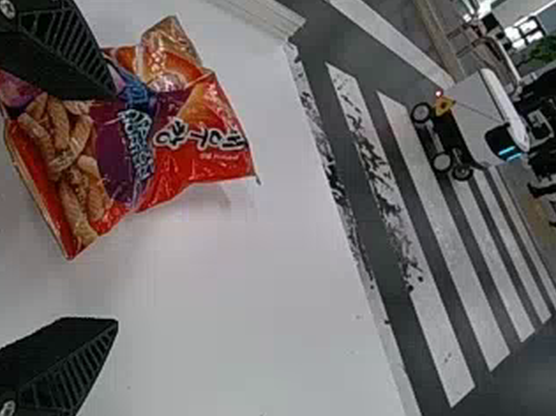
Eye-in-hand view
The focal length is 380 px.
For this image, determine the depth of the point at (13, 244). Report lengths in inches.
9.0 inches

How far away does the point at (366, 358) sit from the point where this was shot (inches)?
17.2 inches

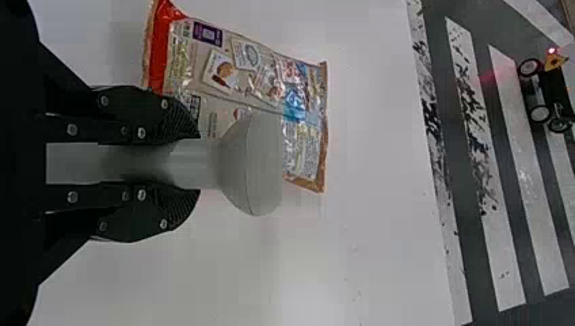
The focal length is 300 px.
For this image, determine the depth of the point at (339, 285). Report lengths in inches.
14.5 inches

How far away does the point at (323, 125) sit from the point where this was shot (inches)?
14.0 inches

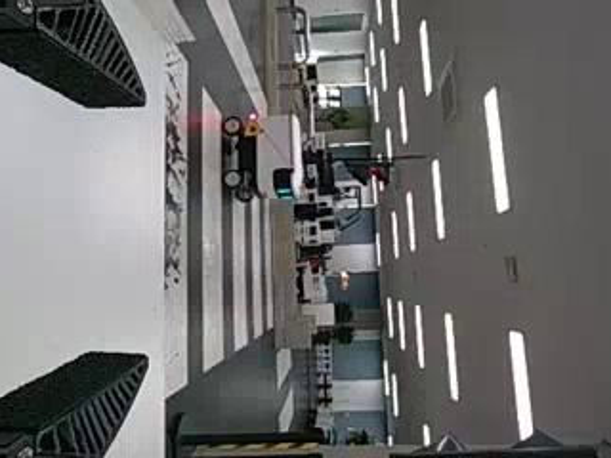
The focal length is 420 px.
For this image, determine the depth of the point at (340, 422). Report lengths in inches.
463.3 inches

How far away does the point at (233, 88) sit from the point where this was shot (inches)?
174.9 inches

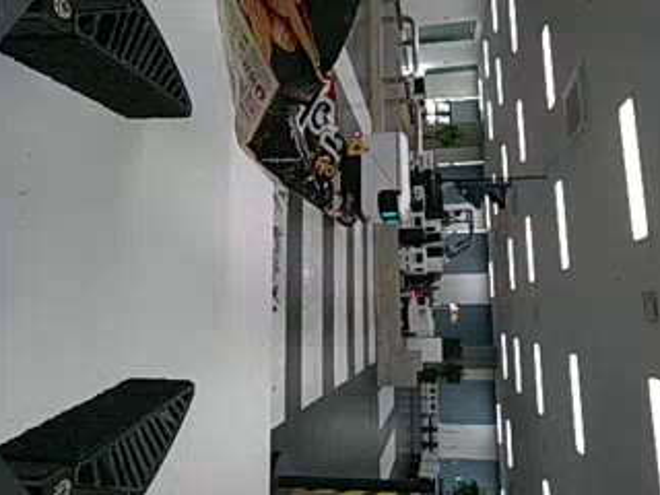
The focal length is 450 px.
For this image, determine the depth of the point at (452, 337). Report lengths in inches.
498.4 inches

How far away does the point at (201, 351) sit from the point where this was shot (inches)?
17.7 inches

